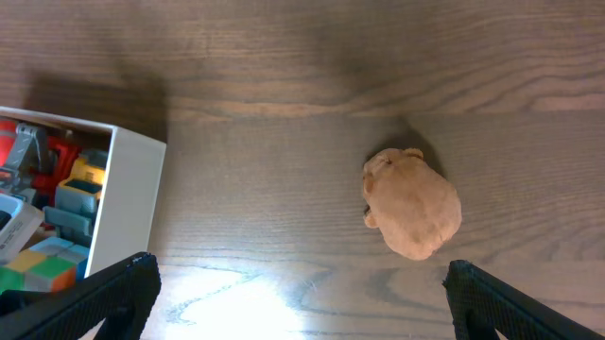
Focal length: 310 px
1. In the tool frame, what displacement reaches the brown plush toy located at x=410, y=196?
The fingertips will meet the brown plush toy located at x=410, y=196 after a gripper-frame move of 101 millimeters right, 70 millimeters down and 175 millimeters forward.
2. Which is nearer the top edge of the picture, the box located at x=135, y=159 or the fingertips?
The box located at x=135, y=159 is closer to the top edge than the fingertips.
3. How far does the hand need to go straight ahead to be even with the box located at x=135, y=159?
Projected onto the approach axis, the distance from the fingertips to the box located at x=135, y=159 comes to 206 millimeters.
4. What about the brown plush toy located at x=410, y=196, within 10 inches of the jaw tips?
yes
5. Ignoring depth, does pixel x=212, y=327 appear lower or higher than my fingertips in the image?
In the image, pixel x=212, y=327 appears lower than the fingertips.
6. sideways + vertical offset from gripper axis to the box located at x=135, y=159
The in-plane displacement from the gripper axis to the box located at x=135, y=159 amounts to 164 millimeters left and 46 millimeters down.
